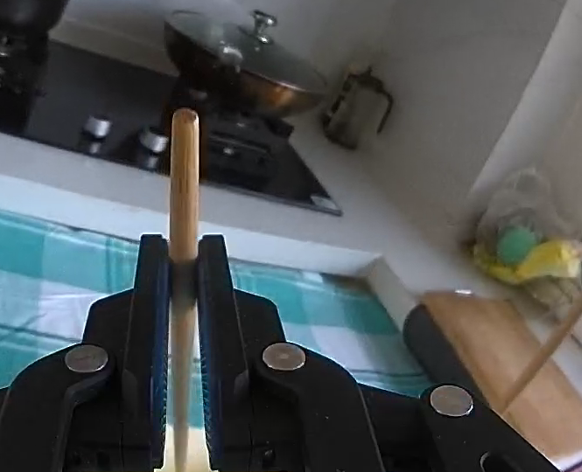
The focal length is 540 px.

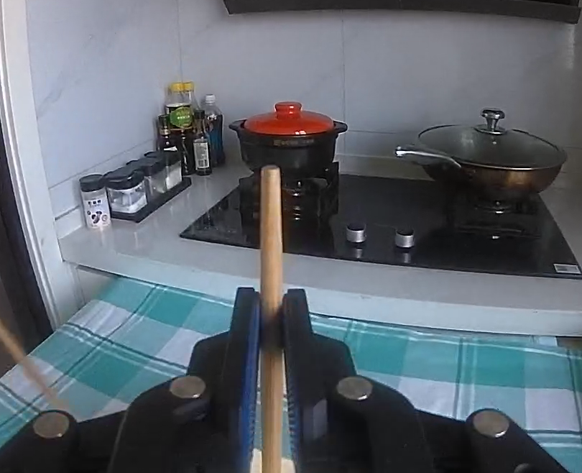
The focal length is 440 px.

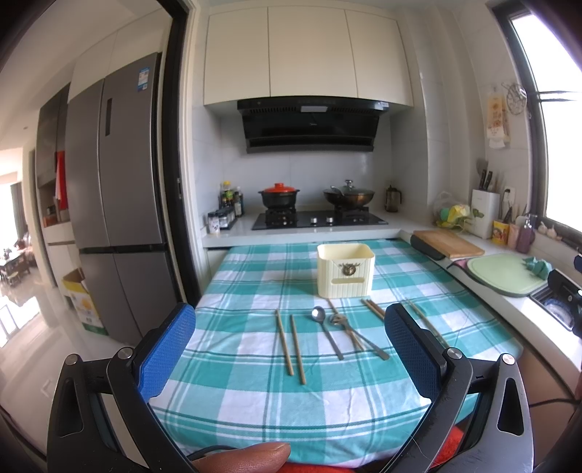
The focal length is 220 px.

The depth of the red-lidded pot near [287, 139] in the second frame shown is 85 centimeters.
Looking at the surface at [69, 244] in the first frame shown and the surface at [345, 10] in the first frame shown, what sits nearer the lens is the surface at [69, 244] in the first frame shown.
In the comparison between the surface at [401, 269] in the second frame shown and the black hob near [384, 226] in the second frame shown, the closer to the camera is the surface at [401, 269] in the second frame shown.
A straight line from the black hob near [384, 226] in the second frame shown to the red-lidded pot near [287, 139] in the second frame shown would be 26 centimeters long.
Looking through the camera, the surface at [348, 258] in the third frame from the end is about 84 centimeters away.
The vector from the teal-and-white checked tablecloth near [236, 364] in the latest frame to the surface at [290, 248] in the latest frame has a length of 68 centimeters.
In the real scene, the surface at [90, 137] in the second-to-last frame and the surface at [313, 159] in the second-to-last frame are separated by 49 centimeters, point to point.
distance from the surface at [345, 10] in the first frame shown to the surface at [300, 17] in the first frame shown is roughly 12 centimeters
